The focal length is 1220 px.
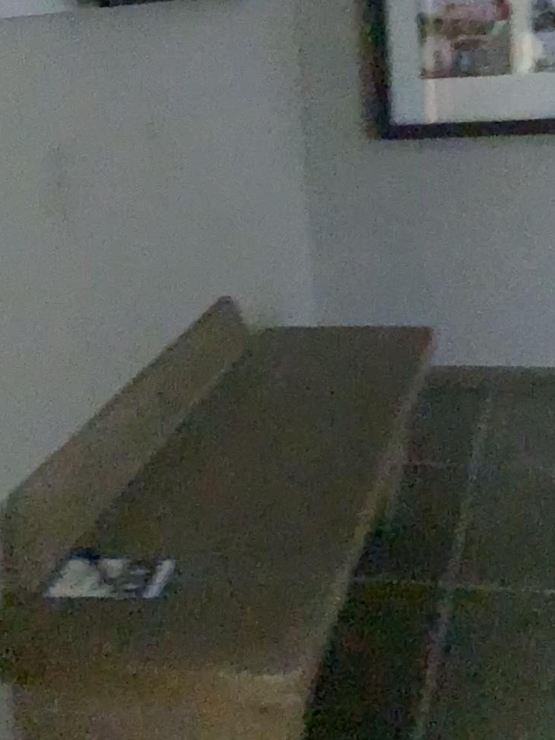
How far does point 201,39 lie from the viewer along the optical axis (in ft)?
10.4

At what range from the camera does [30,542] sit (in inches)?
85.3

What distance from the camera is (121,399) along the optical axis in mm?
2683

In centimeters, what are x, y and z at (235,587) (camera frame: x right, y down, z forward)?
(-7, 35, 203)

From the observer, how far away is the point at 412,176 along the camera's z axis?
13.1 feet

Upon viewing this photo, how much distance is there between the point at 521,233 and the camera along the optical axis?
3986 millimetres

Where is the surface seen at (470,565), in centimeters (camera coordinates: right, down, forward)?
(47, 47, 302)

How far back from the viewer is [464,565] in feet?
9.90

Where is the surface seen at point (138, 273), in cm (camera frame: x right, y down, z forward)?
(-32, -22, 281)

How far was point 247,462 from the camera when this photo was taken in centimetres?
253

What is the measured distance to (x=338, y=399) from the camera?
2.86 metres

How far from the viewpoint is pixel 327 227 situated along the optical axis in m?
4.13
